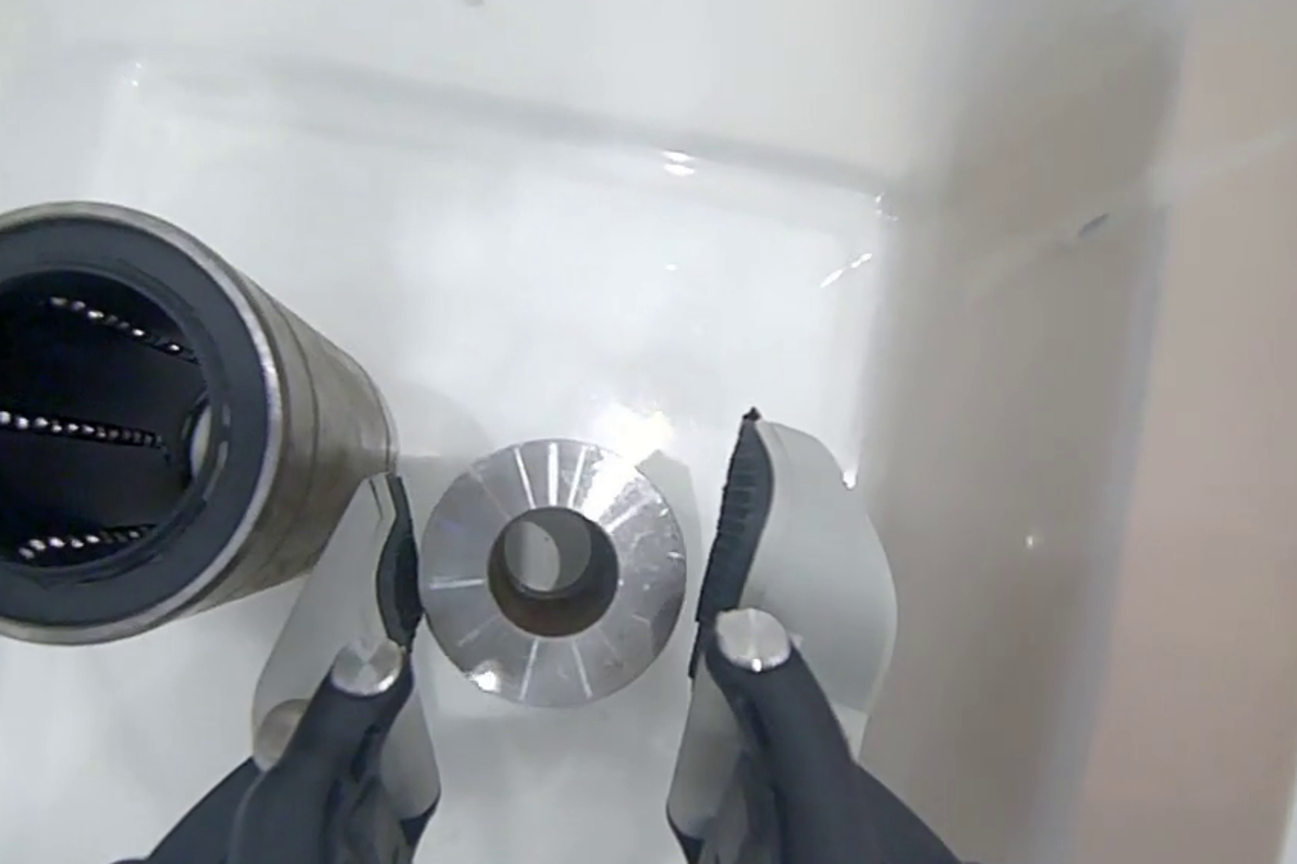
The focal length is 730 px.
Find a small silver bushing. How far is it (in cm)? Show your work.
Pixel: (617, 561)
Edge pixels: (526, 443), (580, 705)
Apparent size = √((580 − 526)² + (705 − 443)²) = 268 px
Physical size ≈ 3.8 cm
Depth = focal length × physical size ÷ apparent size = 730 × 3.8 ÷ 268 = 10.4 cm
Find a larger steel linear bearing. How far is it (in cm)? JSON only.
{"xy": [91, 441], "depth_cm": 11.0}
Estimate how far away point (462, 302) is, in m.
0.155
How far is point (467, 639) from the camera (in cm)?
10.2
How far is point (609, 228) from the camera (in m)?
0.157
